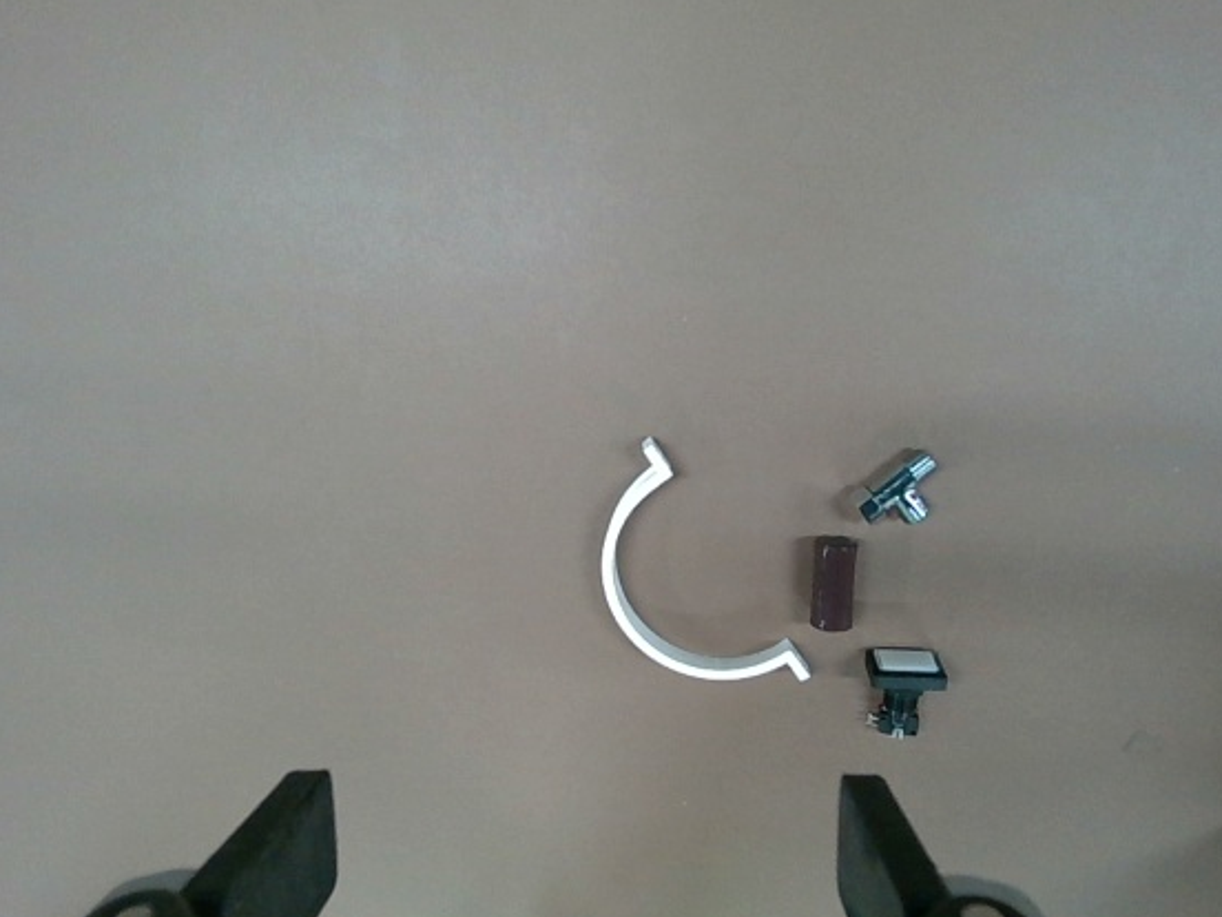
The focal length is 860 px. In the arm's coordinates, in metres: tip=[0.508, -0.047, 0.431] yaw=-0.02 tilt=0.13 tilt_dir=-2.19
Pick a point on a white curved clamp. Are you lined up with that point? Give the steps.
White curved clamp: pixel (718, 667)
Where the gripper would land: (669, 472)
Error right in the image ~ 0.033 m
Error up in the image ~ -0.140 m
Image right, in the arm's axes = (cos(yaw), sin(yaw)) = (cos(-0.02), sin(-0.02)) = (1.000, -0.020)
Image up, in the arm's axes = (-sin(yaw), cos(yaw)) = (0.020, 1.000)
Move = error right * image right + error up * image up = 0.033 * (1.000, -0.020) + (-0.140) * (0.020, 1.000) = (0.030, -0.141) m
New position = tip + move = (0.508, -0.047) + (0.030, -0.141) = (0.538, -0.188) m
Length of the move = sqrt(0.030**2 + (-0.141)**2) = 0.144 m
Lined up (within 0.02 m)? 0.144 >= 0.02, so no
